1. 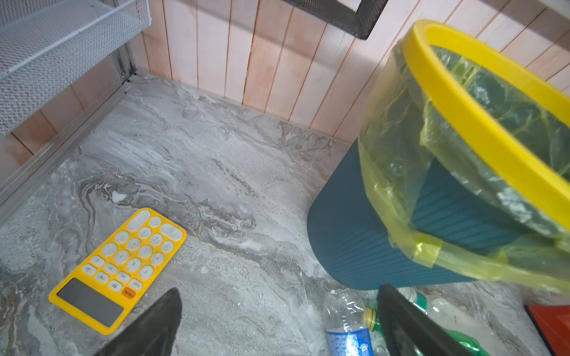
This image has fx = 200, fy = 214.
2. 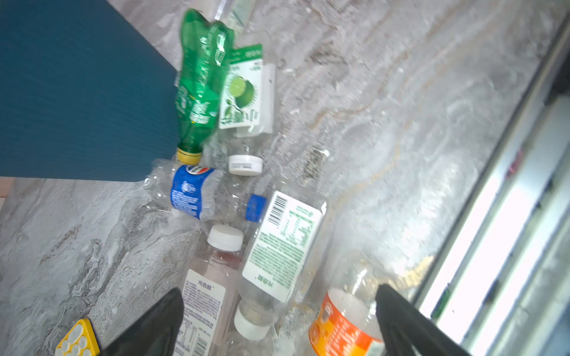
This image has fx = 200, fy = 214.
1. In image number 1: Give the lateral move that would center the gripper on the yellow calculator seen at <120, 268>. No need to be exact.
Probably 210 millimeters to the left.
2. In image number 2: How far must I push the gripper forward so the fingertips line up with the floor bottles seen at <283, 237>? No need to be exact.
Looks like 98 millimeters.
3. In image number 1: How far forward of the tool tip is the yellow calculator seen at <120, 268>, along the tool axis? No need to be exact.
Estimated 132 millimeters.
